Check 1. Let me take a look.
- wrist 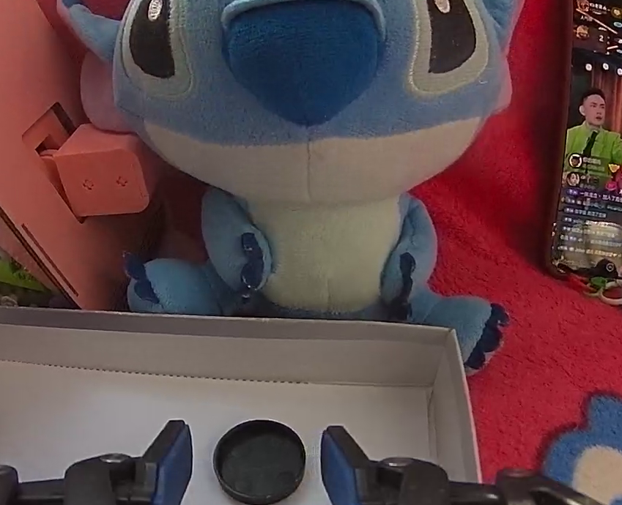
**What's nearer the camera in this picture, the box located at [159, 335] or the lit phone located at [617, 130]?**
box

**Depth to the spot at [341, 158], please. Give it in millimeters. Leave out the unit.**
177

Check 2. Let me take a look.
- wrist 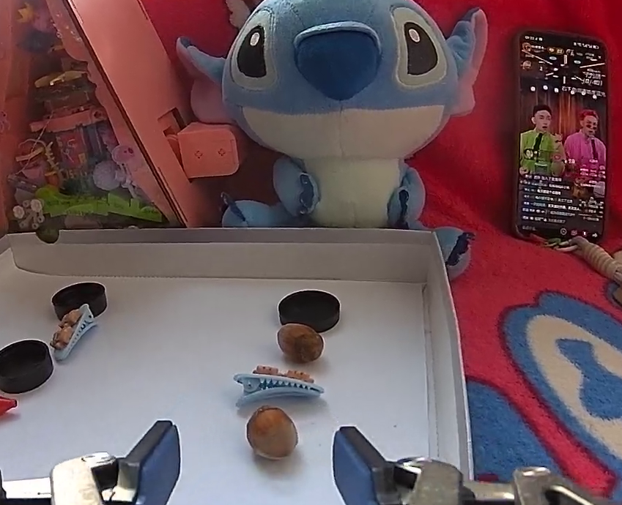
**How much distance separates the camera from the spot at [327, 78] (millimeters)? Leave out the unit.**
293

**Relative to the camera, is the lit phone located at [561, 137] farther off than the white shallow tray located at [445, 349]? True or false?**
true

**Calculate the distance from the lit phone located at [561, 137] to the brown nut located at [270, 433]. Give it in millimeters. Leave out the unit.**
317

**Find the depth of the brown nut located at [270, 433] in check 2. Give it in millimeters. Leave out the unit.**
202

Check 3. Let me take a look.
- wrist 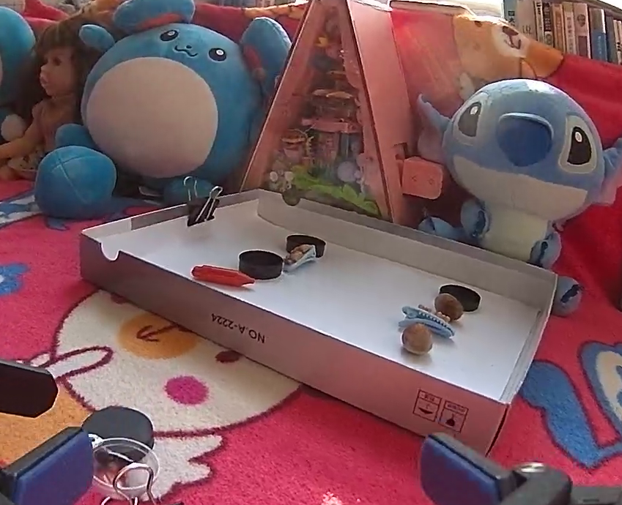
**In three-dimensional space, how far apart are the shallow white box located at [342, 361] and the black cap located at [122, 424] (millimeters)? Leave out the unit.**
112

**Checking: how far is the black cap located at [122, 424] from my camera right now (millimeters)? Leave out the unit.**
227

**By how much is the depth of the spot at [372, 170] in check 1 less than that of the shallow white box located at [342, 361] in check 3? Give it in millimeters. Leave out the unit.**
86

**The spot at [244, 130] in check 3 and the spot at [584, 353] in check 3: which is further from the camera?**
spot at [244, 130] in check 3

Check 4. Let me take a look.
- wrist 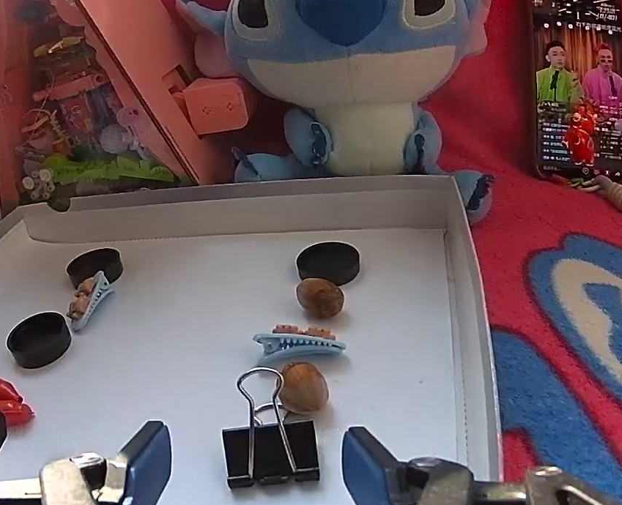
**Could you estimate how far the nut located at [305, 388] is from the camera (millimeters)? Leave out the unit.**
202

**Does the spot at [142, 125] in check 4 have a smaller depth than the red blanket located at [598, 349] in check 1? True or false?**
false

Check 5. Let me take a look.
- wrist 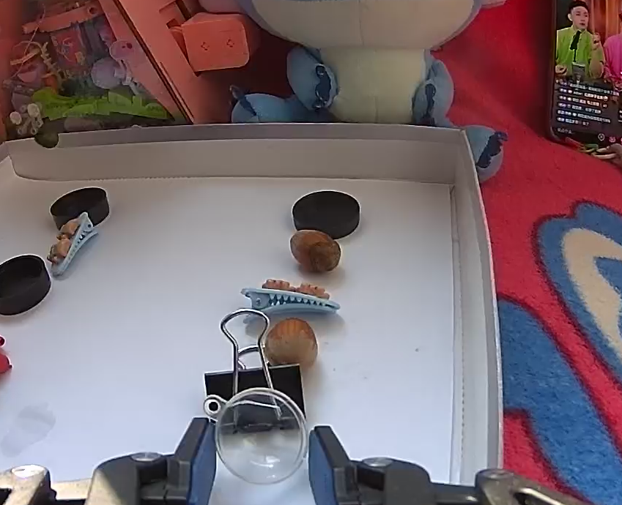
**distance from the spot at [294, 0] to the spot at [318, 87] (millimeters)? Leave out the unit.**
50

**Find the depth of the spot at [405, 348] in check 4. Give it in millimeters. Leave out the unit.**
234

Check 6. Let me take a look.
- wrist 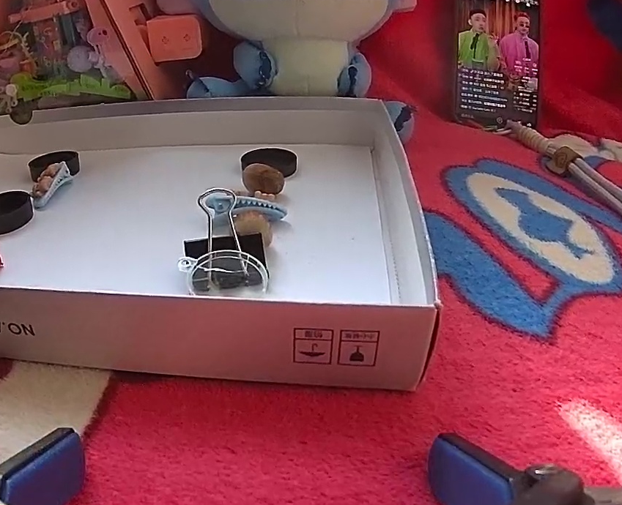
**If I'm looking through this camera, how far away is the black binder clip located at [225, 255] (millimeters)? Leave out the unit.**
215

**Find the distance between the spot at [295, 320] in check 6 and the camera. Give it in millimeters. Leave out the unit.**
161

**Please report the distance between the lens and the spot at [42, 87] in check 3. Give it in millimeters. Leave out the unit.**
609

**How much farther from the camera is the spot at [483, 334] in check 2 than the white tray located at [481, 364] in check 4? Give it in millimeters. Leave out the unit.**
95

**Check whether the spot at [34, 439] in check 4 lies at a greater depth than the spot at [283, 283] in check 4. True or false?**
false

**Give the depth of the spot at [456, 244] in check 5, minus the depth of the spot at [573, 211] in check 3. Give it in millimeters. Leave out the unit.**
-187

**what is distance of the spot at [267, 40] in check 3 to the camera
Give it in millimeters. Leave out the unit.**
536

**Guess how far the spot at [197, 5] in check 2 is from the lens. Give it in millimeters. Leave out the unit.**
395

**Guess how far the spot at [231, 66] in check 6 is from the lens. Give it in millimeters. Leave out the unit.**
383

